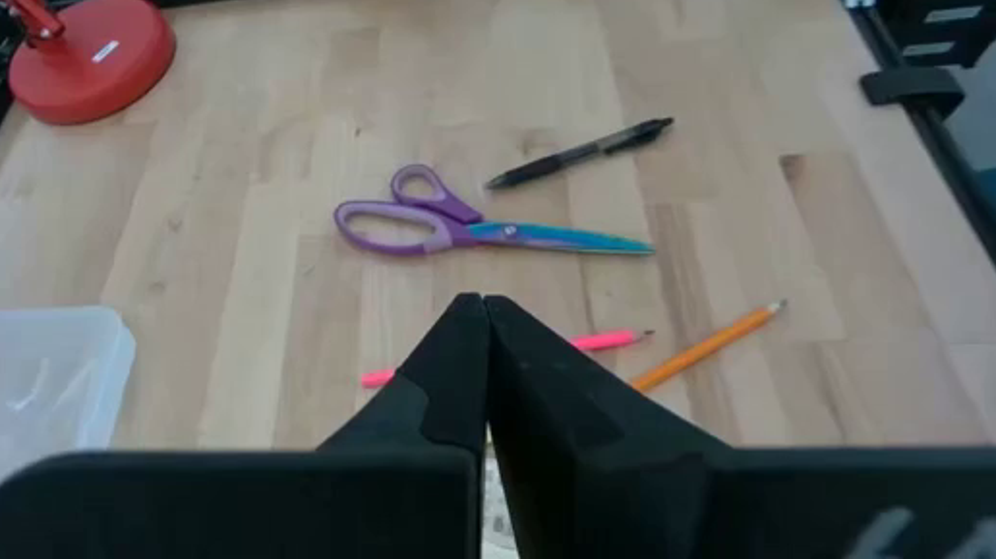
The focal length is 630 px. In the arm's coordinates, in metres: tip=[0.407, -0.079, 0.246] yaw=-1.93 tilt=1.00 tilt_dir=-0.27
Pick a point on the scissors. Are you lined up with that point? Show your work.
Scissors: at (463, 225)
Spot straight below the gripper: (516, 558)
Gap right in the picture ≈ -0.019 m
Gap up in the picture ≈ 0.194 m
Picture right, in the arm's axes = (cos(yaw), sin(yaw)) = (cos(-1.93), sin(-1.93)) = (-0.352, -0.936)
Picture up, in the arm's axes = (-sin(yaw), cos(yaw)) = (0.936, -0.352)
Move = gap right × picture right + gap up × picture up = -0.019 × (-0.352, -0.936) + 0.194 × (0.936, -0.352) = (0.188, -0.051) m
Goal = tip + move = (0.407, -0.079) + (0.188, -0.051) = (0.595, -0.130) m
Distance to move = √(0.188² + (-0.051)²) = 0.195 m
Lined up (within 0.02 m)? 0.195 ≥ 0.02, so no
